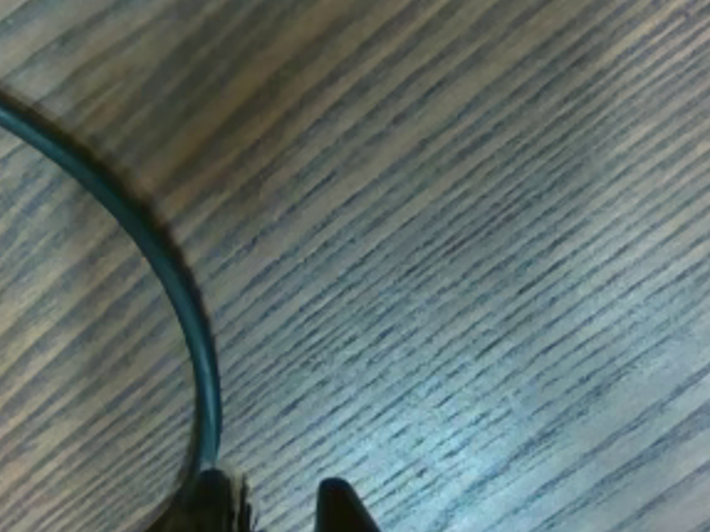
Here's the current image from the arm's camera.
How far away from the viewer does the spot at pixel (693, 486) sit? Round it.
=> Around 16 centimeters.
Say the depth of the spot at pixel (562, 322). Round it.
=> Around 14 centimeters.
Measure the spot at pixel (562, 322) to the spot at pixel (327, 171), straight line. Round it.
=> Around 5 centimeters.
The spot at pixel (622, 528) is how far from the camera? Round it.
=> Around 16 centimeters.
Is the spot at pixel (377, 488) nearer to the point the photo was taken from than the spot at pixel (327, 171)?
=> No.
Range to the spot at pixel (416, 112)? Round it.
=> Around 13 centimeters.
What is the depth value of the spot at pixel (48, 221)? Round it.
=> Around 13 centimeters.
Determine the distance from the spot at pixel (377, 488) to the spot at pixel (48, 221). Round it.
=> Around 8 centimeters.
